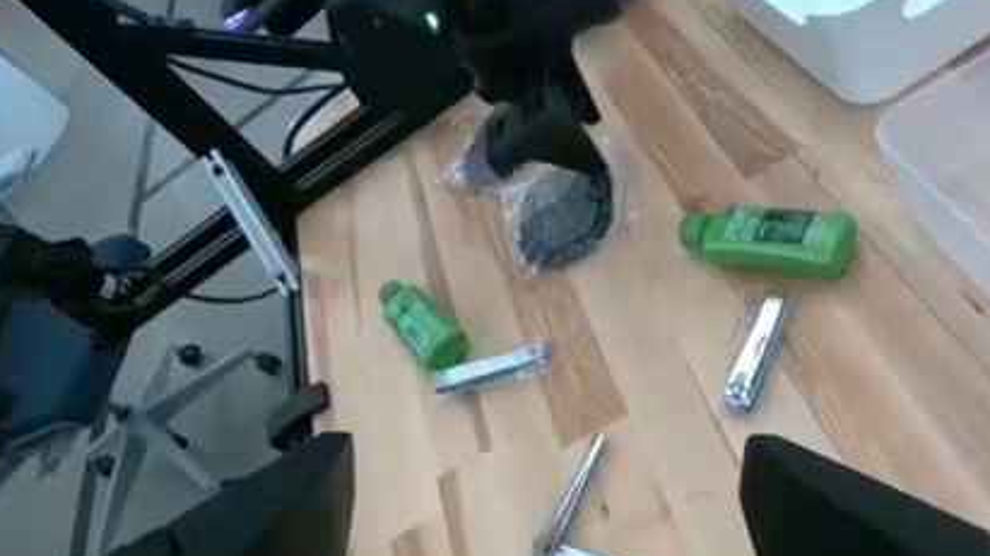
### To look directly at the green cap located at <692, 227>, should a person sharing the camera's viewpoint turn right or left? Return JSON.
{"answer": "right"}

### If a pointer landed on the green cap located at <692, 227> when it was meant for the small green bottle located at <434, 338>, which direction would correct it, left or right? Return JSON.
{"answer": "left"}

